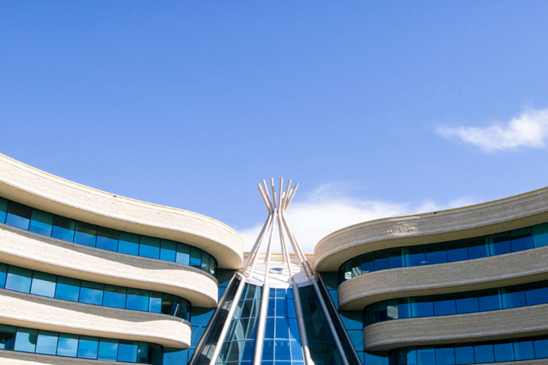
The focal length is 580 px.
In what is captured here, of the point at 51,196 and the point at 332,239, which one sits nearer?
the point at 51,196

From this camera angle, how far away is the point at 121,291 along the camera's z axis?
37.2m

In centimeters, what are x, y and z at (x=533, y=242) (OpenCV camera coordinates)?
(1615, 378, 3548)

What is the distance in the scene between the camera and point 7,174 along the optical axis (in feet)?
108

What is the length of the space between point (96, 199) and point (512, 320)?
26.3 metres

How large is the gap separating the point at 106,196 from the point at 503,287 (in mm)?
25490

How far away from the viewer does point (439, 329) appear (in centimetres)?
3628

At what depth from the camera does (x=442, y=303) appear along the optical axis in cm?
3766

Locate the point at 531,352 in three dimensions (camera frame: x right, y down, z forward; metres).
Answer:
(15.80, 10.44, 34.53)

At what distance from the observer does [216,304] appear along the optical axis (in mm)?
41558

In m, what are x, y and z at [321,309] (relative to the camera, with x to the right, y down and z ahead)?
(3.36, 8.99, 40.49)

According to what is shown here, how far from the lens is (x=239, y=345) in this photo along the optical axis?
36.5m

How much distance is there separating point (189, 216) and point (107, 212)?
535cm

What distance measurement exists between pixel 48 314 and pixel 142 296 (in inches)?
239

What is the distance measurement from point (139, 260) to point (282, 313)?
32.9ft

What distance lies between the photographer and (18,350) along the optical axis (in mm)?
33013

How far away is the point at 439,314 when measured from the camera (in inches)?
1473

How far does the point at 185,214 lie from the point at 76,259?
7.48 m

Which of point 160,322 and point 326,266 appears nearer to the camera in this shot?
point 160,322

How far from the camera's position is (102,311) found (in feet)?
116
